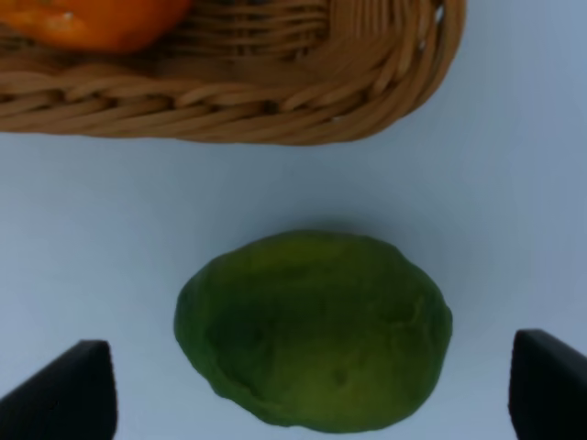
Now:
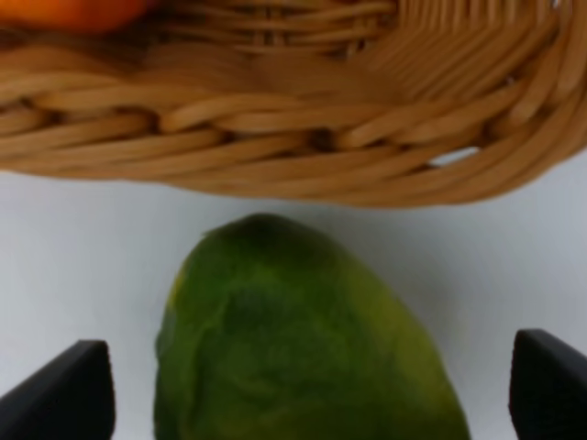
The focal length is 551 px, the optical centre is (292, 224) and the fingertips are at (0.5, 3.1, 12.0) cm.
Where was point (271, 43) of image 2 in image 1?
[242, 54]
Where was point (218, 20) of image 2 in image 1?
[207, 40]
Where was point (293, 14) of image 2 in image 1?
[258, 33]
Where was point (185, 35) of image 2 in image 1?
[185, 51]
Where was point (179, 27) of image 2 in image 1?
[181, 46]
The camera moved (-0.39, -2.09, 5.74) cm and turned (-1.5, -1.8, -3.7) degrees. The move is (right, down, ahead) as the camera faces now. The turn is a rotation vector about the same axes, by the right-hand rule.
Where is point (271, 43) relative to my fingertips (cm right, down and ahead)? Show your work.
Match in image 1: (242, 54)
Lens distortion: small
Corrected for the turn = (242, 54) rotated by (1.5, 1.8, 3.7) degrees = (271, 36)
Disparity in y = 36 - 43 = -7 px, too small to triangulate
Estimated depth ≈ 13.4 cm
Right of the camera = (x - centre x) · depth / focal length = (271 - 292) · 13.4 / 551 = -0.5 cm
Down from the camera = (y - centre y) · depth / focal length = (43 - 224) · 13.4 / 551 = -4.4 cm
Offset = (right, down, depth) - fingertips = (-0.5, -4.4, 13.4) - (0.5, 3.1, 12.0) = (-1.0, -7.5, 1.4) cm
Between the fingers? no
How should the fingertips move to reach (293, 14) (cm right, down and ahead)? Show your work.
Match in image 1: (258, 33)
Lens distortion: small
Corrected for the turn = (258, 33) rotated by (1.5, 1.8, 3.7) degrees = (288, 16)
Disparity in x = 288 - 293 = -5 px, too small to triangulate
Estimated depth ≈ 13.3 cm
Right of the camera = (x - centre x) · depth / focal length = (293 - 292) · 13.3 / 551 = 0.0 cm
Down from the camera = (y - centre y) · depth / focal length = (14 - 224) · 13.3 / 551 = -5.1 cm
Offset = (right, down, depth) - fingertips = (0.0, -5.1, 13.3) - (0.5, 3.1, 12.0) = (-0.5, -8.2, 1.3) cm
Between the fingers? no
